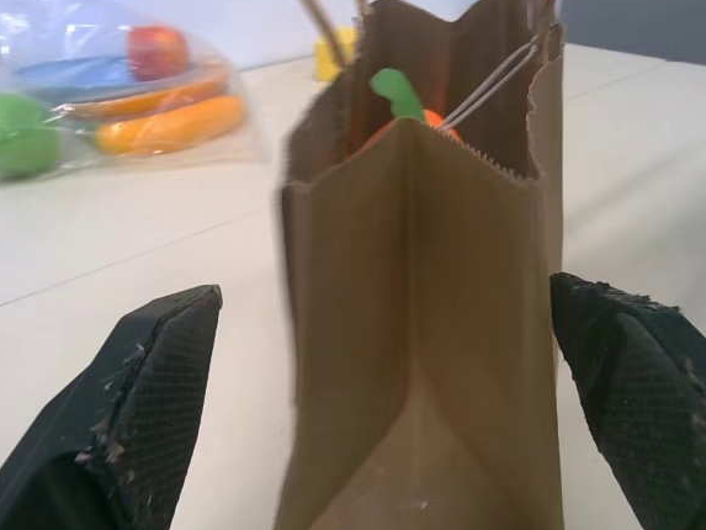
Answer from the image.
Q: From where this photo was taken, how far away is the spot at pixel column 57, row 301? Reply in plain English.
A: It's about 296 mm away.
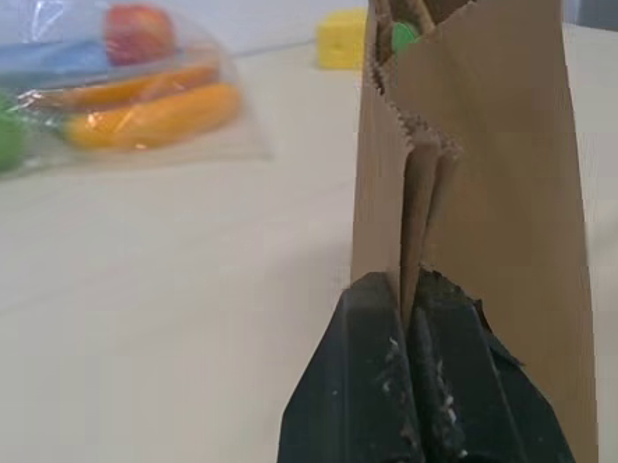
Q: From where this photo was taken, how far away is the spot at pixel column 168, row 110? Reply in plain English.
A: It's about 464 mm away.
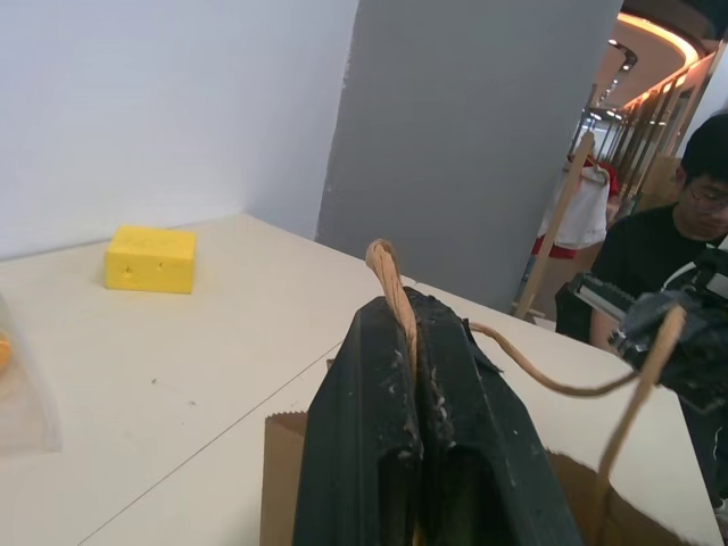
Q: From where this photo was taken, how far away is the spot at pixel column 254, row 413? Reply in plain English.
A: It's about 373 mm away.
